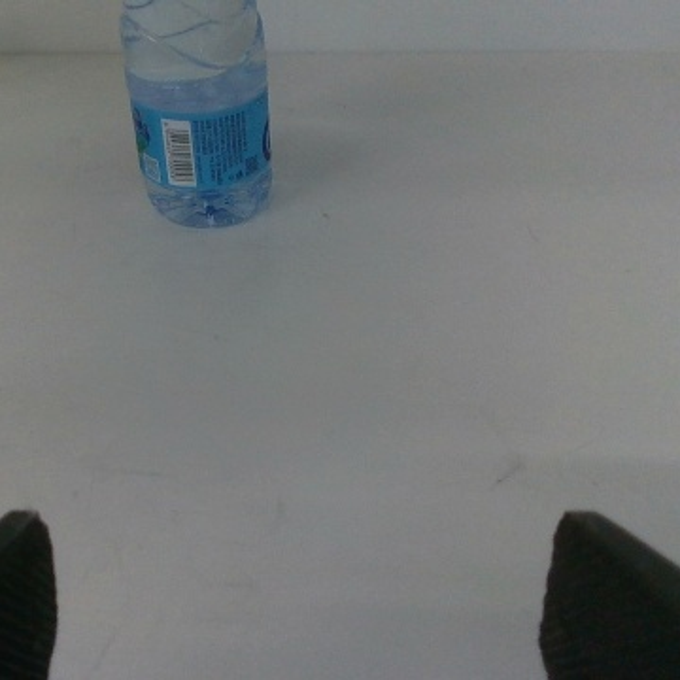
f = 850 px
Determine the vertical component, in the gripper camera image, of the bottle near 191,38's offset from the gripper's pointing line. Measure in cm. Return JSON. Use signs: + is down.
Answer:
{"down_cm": -6.4}
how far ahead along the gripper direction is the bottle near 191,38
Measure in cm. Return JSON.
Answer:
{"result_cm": 28.6}
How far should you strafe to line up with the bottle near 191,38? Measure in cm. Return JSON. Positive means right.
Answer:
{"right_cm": -3.6}
